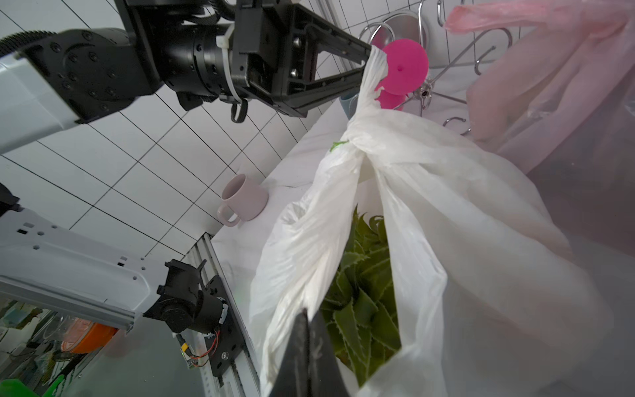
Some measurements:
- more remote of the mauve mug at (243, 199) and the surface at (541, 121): The mauve mug at (243, 199).
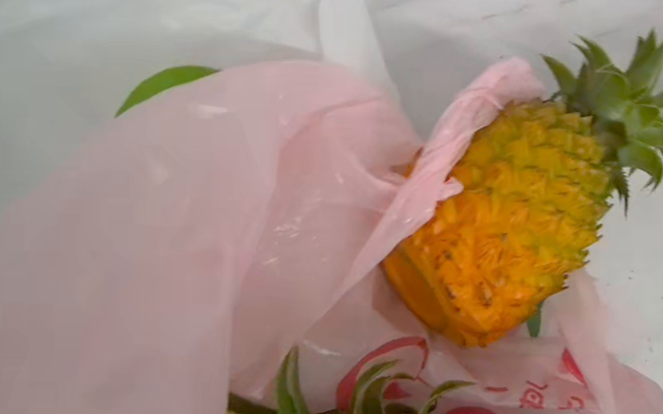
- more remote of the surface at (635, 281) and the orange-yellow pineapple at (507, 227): The surface at (635, 281).
